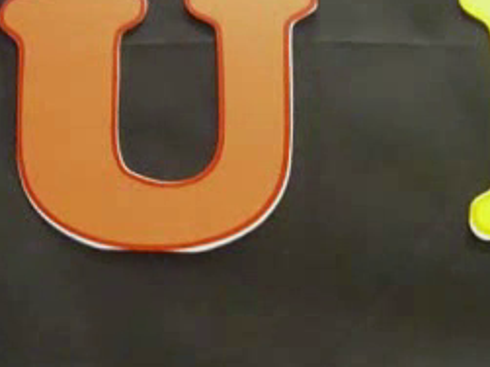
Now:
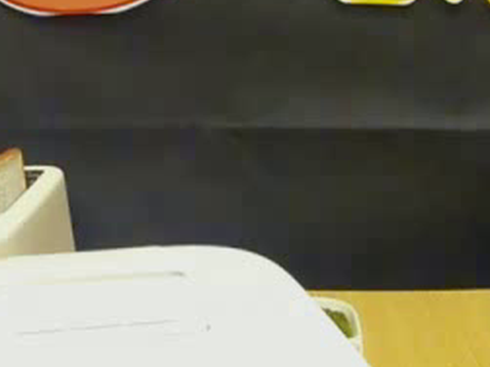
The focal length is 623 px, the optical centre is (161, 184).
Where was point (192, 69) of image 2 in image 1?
[292, 323]
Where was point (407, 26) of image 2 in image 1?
out of view
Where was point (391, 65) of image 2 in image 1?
out of view
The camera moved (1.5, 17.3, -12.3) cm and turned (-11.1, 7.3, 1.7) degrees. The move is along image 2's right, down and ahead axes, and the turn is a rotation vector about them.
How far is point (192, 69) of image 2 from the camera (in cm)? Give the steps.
Same point in image 1: (292, 323)
Lens distortion: too large to triangulate
Estimated depth ≈ 67.2 cm
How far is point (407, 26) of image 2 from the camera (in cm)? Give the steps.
Same point in image 1: out of view, so can't triangulate
Estimated depth ≈ 63.7 cm
